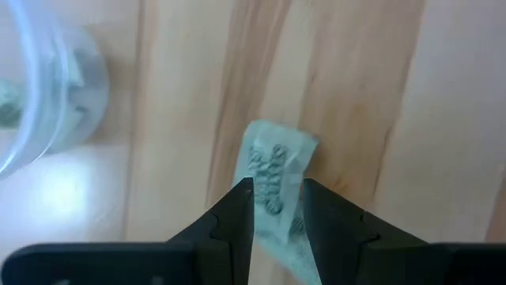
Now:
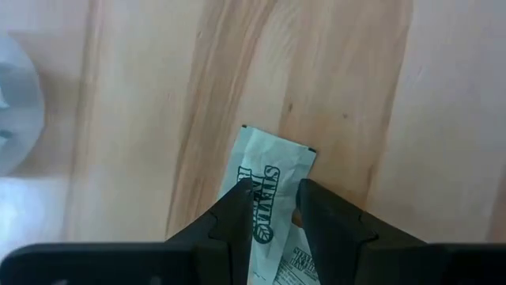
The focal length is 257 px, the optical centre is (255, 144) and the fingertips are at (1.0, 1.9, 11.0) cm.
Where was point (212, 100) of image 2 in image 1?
[244, 74]
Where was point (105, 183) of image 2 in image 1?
[159, 148]
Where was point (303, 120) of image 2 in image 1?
[324, 90]
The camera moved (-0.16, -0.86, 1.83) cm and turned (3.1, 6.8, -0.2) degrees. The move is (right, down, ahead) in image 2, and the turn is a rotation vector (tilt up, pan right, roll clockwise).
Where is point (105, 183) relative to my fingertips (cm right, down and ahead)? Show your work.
Match in image 1: (159, 148)
Lens distortion: small
Corrected for the turn = (159, 148) rotated by (-3.1, -6.8, 0.2) degrees = (122, 162)
Parallax in y = 162 − 183 = -21 px
Pixels from centre = 162 − 144 = 18 px
Depth = (focal length × move down − pixels from centre × move ahead) / parallax = (257 × (-0.86) − 18 × 1.83) / (-21) = (-221.02 − 32.94) / (-21) = -253.96 / (-21) = 12.1 cm
Right of the camera = (x − centre x) × depth / focal length = (105 − 255) × 12.1 / 257 = -7.1 cm
Down from the camera = (y − centre y) × depth / focal length = (183 − 144) × 12.1 / 257 = 1.8 cm
From the fingertips = (right, down, depth) − fingertips = (-7.1, 1.8, 12.1) − (1.0, 1.9, 11.0) = (-8.1, -0.1, 1.1) cm
Between the fingers? no
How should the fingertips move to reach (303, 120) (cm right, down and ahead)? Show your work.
Match in image 1: (324, 90)
Lens distortion: small
Corrected for the turn = (324, 90) rotated by (-3.1, -6.8, 0.2) degrees = (292, 106)
Parallax in y = 106 − 120 = -14 px
Pixels from centre = 106 − 144 = -38 px
Depth = (focal length × move down − pixels from centre × move ahead) / parallax = (257 × (-0.86) − (-38) × 1.83) / (-14) = (-221.02 − (-69.54)) / (-14) = -151.48 / (-14) = 10.8 cm
Right of the camera = (x − centre x) × depth / focal length = (303 − 255) × 10.8 / 257 = 2.0 cm
Down from the camera = (y − centre y) × depth / focal length = (120 − 144) × 10.8 / 257 = -1.0 cm
From the fingertips = (right, down, depth) − fingertips = (2.0, -1.0, 10.8) − (1.0, 1.9, 11.0) = (1.0, -2.9, -0.2) cm
Between the fingers? no
